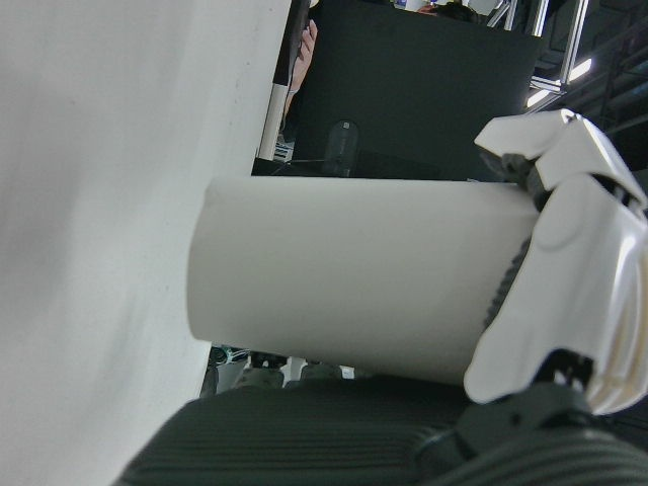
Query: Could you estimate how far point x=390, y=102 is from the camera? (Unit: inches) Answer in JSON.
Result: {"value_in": 26.7}
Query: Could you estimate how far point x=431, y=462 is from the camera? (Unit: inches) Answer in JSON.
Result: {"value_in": 3.4}
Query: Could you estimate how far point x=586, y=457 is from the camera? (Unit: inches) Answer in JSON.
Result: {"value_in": 2.9}
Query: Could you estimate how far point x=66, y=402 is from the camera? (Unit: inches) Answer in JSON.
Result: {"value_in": 8.0}
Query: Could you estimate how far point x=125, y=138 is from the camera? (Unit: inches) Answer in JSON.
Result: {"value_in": 8.0}
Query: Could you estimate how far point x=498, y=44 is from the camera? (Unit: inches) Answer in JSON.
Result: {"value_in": 25.9}
